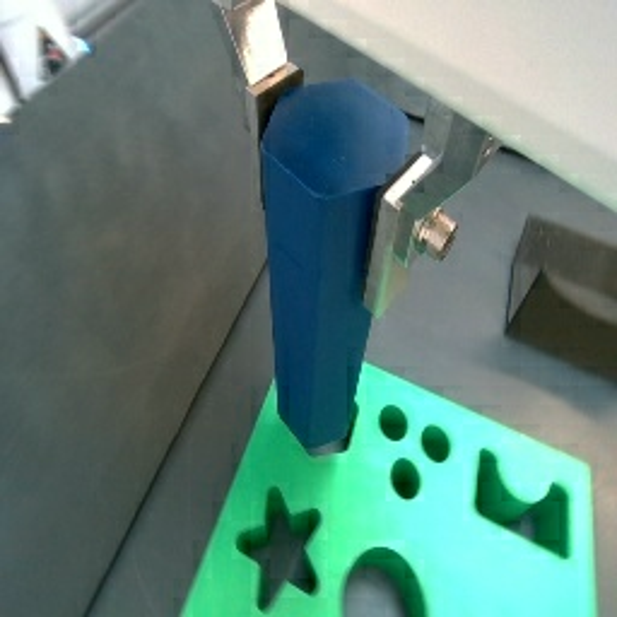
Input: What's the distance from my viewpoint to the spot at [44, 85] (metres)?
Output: Depth: 0.265 metres.
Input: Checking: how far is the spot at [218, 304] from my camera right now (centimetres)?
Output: It's 35.4 centimetres away.
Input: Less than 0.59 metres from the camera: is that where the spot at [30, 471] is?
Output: yes
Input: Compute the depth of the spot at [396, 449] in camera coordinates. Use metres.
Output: I'd estimate 0.268 metres.
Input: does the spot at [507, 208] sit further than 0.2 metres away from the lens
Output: yes
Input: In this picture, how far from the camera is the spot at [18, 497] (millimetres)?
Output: The camera is 235 millimetres from the spot at [18, 497].
